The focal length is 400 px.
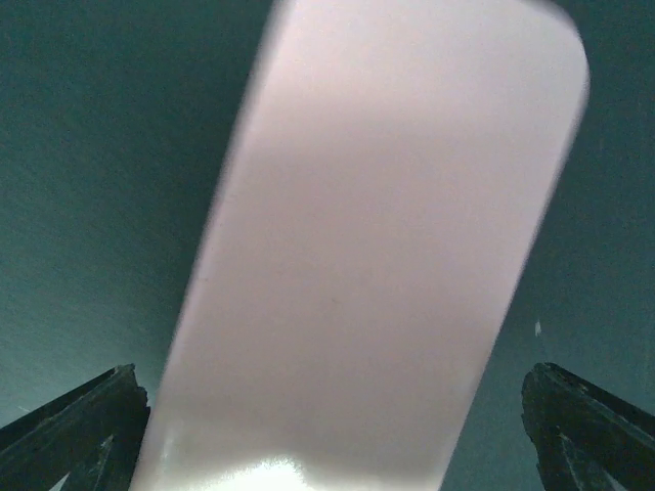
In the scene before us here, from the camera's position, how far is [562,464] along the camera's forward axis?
80 millimetres

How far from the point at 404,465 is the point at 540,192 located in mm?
74

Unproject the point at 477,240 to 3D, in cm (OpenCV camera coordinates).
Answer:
(3.6, -0.1, 9.3)

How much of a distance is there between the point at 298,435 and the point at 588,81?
0.431ft

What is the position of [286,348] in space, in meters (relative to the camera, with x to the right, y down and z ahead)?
(-0.008, 0.023, 0.090)

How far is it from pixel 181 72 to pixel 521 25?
84 mm

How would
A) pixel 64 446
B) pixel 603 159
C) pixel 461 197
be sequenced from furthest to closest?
pixel 603 159 > pixel 461 197 > pixel 64 446

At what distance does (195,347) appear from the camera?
0.288ft

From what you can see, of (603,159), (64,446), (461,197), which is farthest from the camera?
(603,159)

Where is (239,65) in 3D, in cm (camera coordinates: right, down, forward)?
(-2.3, -4.9, 10.9)

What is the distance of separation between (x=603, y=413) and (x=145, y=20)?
0.135m

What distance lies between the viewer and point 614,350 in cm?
13.1

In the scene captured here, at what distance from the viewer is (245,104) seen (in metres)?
0.110

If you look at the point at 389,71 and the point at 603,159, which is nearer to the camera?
the point at 389,71

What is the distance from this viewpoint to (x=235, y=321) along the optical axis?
8.8 centimetres

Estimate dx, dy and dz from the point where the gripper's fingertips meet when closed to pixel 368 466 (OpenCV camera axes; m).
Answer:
(0.008, 0.020, 0.000)

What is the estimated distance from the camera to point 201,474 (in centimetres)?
8.9

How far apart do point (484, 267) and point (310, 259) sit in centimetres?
4.1

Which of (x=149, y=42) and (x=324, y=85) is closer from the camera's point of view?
(x=324, y=85)

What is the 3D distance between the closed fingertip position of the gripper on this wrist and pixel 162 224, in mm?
63

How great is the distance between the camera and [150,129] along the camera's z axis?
0.108m

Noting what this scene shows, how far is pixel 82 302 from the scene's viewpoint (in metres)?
0.110

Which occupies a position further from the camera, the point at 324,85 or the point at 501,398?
the point at 501,398

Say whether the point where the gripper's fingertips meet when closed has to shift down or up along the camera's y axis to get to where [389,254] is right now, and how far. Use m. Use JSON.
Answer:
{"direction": "up", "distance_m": 0.032}

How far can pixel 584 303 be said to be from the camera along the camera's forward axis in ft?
0.420

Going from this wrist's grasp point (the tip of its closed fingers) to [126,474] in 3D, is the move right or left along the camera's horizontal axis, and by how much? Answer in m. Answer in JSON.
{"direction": "left", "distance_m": 0.045}

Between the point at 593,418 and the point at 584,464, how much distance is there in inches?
0.63
